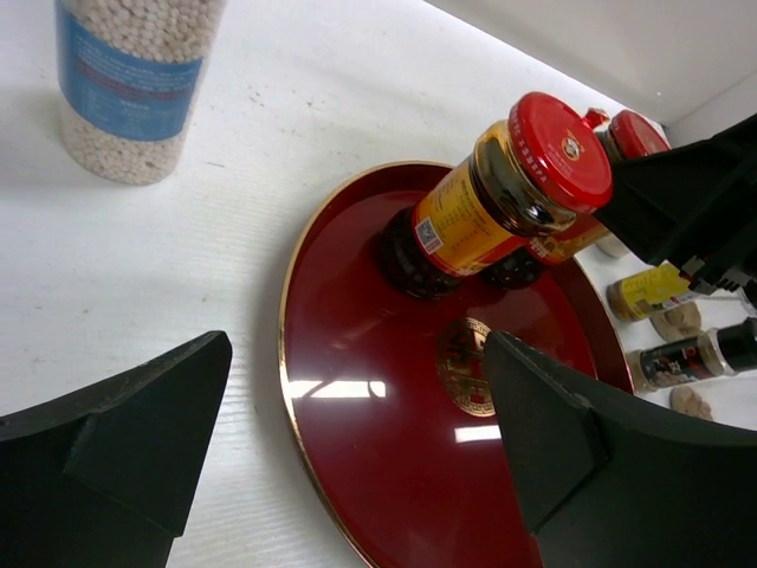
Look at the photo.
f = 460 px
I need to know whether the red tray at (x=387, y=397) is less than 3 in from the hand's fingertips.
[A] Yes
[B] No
B
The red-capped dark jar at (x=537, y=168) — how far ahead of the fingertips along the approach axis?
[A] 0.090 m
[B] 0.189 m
A
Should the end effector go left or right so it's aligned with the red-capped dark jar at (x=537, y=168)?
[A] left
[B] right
B
